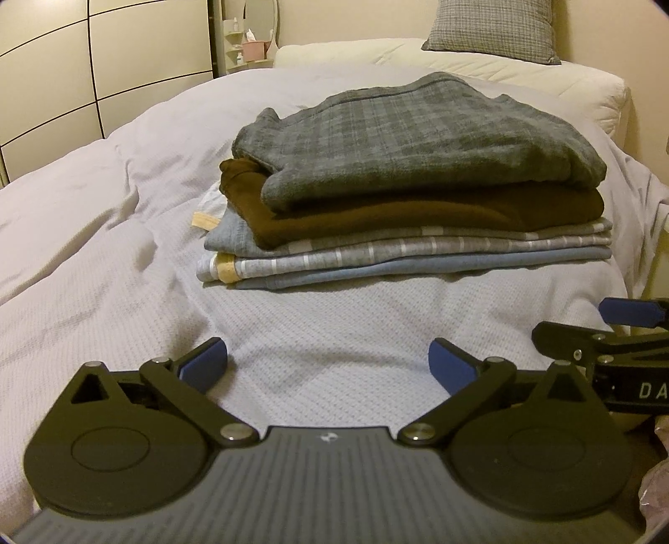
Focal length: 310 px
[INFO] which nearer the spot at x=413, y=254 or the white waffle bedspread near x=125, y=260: spot at x=413, y=254
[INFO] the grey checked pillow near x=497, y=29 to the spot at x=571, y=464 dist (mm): 933
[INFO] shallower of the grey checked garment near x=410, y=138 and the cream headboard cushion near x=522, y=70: grey checked garment
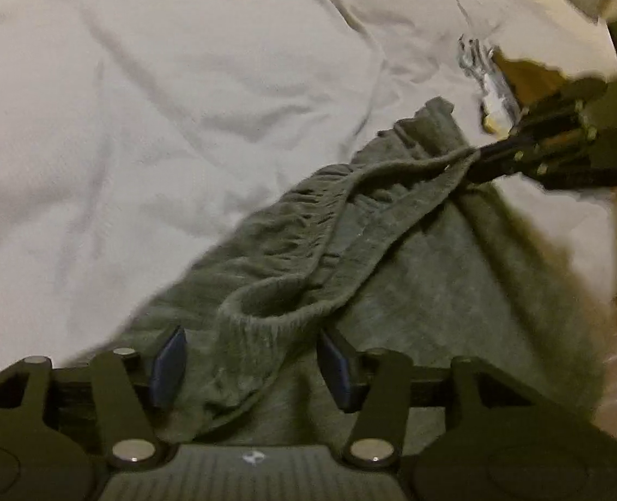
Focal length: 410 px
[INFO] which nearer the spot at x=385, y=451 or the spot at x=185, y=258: spot at x=385, y=451
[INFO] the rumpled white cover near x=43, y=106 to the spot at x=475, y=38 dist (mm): 543
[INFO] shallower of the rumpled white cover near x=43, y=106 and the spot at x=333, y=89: rumpled white cover near x=43, y=106
